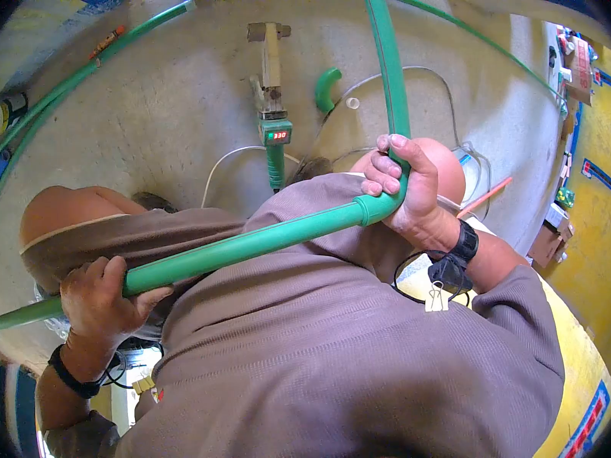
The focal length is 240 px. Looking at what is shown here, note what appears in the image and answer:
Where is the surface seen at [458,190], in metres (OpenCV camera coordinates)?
(0.222, -0.055, 0.284)

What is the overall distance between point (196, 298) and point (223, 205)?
355 mm

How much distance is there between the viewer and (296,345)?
0.176 meters

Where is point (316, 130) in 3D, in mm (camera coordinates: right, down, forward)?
(27, -236, 530)

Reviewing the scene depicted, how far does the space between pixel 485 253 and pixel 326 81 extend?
0.460m

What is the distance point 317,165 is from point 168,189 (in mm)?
364

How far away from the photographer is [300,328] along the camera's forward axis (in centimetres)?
19.3

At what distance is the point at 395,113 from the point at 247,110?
1.158ft

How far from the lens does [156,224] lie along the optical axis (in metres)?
0.262

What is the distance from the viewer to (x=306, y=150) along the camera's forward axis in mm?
555

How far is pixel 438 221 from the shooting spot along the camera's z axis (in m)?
0.246

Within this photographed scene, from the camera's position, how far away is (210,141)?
46.2 centimetres

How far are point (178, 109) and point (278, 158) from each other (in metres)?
0.245

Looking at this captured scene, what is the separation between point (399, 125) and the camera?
22.5 centimetres

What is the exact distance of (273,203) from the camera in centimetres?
36.3

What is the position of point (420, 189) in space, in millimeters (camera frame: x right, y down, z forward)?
(123, -42, 228)

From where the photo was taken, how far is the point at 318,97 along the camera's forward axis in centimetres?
47.8
